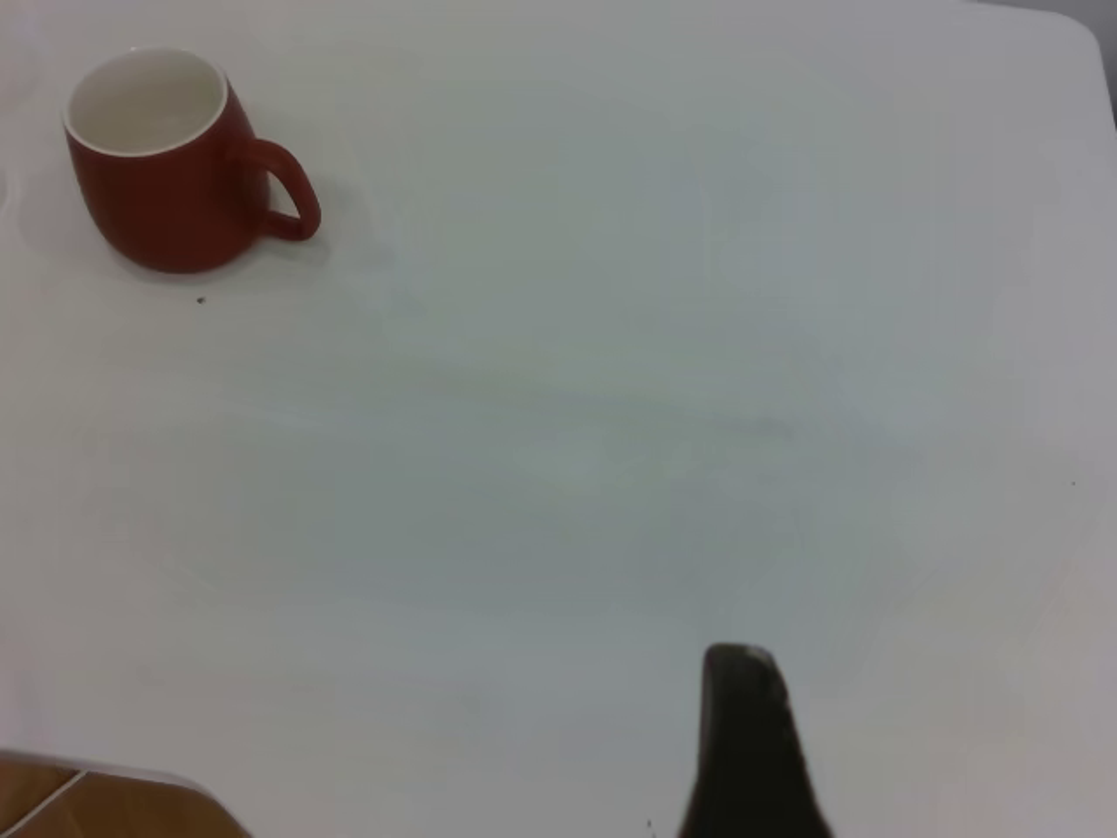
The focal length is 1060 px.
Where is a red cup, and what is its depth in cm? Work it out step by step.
Pixel: (166, 157)
Edges: (81, 189), (254, 134)
Size in the image = √((254 - 81)² + (189 - 134)²) = 182 px
Actual size ≈ 8.9 cm
Depth = focal length · actual size / size in the image = 1060 · 8.9 / 182 = 51.8 cm
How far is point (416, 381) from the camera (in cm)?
55.4
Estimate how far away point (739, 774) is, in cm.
9.7
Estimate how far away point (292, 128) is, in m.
0.65
